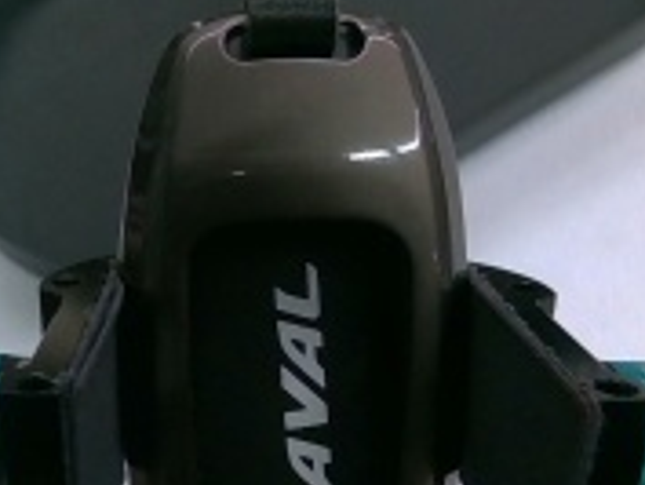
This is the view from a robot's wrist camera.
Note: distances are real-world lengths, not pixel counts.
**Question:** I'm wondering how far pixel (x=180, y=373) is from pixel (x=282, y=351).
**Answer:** 0.011 m

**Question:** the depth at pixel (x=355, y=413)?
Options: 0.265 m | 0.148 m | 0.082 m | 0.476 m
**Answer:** 0.082 m

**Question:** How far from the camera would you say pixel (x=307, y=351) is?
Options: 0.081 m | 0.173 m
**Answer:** 0.081 m

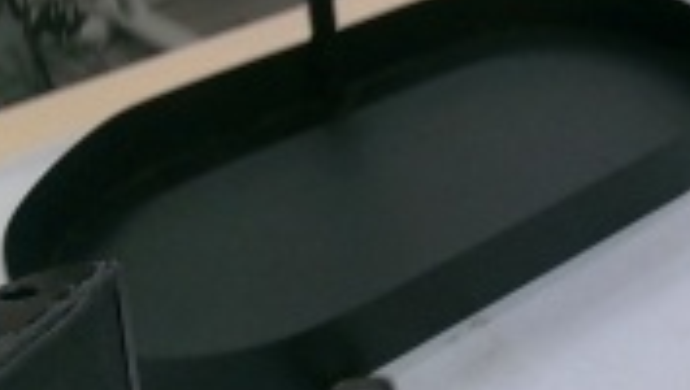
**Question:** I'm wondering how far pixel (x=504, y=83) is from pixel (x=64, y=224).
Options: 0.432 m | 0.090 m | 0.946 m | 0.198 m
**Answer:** 0.198 m

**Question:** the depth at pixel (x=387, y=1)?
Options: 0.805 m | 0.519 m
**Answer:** 0.519 m

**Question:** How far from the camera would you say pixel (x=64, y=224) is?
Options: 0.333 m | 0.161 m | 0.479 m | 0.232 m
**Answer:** 0.333 m

